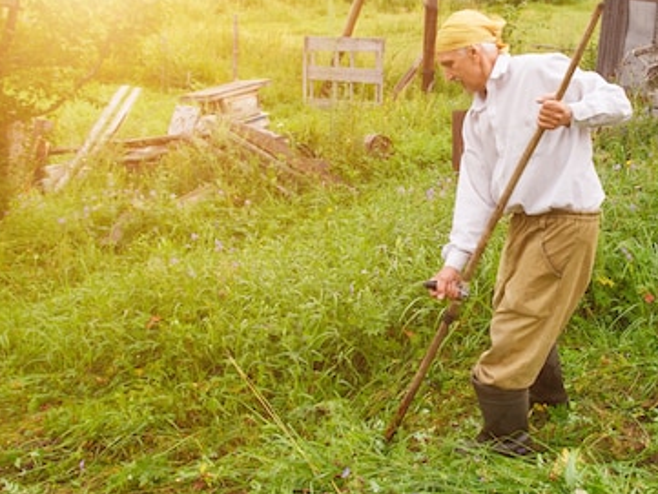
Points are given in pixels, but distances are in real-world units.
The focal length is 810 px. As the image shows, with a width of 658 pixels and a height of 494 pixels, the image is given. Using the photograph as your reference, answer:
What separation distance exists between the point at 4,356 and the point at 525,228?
3.14m

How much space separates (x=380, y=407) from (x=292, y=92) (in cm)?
838

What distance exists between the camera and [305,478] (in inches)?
129

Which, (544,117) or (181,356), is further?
(181,356)

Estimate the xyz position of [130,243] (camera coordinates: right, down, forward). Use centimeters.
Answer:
(-151, -3, 629)

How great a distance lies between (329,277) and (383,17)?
20.1 metres

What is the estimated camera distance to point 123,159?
25.3ft

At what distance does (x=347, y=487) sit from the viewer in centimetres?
319

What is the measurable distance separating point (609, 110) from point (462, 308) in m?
1.76

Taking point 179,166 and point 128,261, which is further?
point 179,166

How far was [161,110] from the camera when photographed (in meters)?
11.2

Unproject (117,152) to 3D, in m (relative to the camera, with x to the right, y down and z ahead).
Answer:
(-1.98, -0.90, 7.74)

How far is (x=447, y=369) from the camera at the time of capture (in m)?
4.16

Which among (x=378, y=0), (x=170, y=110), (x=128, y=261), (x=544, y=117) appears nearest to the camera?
(x=544, y=117)

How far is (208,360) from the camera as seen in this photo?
4364 millimetres

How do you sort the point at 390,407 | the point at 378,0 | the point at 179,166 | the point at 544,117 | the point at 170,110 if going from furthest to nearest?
1. the point at 378,0
2. the point at 170,110
3. the point at 179,166
4. the point at 390,407
5. the point at 544,117

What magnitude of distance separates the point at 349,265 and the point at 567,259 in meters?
1.91

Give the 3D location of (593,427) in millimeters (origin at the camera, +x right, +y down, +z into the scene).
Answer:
(1196, 817, 3590)

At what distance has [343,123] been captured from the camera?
25.5 feet

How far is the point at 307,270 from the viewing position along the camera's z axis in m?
4.87

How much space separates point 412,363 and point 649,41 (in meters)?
9.00

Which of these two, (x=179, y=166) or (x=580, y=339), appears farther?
(x=179, y=166)

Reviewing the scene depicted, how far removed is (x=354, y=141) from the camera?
7.48 metres
